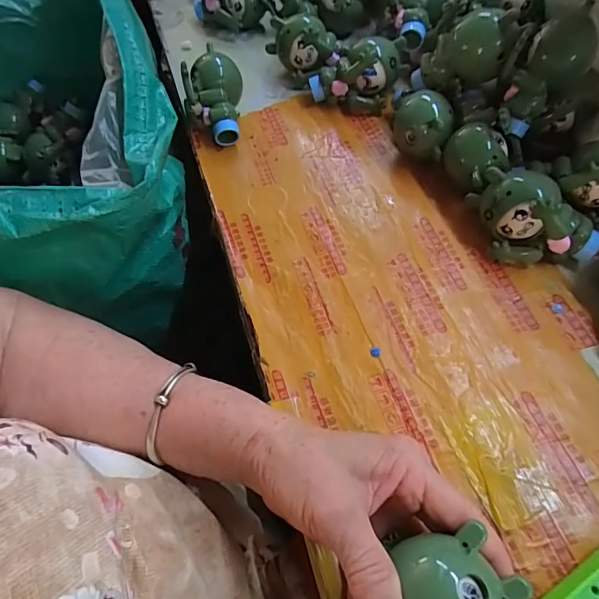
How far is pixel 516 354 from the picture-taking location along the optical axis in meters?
0.332

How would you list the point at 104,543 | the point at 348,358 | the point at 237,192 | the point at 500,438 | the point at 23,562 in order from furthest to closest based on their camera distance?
the point at 237,192 > the point at 348,358 > the point at 500,438 > the point at 104,543 > the point at 23,562

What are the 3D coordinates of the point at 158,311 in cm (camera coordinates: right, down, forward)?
(-14.5, 1.2, 45.8)

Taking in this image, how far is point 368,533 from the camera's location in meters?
0.207

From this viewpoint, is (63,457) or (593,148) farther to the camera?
(593,148)

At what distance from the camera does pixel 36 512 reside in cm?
17.3

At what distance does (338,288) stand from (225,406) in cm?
15.4

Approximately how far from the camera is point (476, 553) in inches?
8.55

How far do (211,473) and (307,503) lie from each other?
78 millimetres

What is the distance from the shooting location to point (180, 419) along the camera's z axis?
257 millimetres

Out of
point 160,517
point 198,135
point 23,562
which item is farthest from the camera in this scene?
point 198,135

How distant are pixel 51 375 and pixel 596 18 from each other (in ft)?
1.543

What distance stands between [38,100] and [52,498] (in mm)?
560

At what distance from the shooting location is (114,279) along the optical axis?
35.7 cm

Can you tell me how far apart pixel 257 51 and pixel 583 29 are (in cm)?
34.9

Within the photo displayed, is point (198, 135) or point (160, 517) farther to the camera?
point (198, 135)

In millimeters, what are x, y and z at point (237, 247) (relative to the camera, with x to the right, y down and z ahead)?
(-56, -47, 401)

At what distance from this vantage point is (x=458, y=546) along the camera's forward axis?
0.714 feet

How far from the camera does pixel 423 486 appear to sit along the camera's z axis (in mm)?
229

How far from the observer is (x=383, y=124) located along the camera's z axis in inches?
18.77

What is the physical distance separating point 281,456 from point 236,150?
33.2 centimetres

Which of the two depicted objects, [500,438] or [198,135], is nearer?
[500,438]

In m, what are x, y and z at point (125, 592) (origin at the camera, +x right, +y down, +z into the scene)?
(-0.073, 0.124, 0.188)
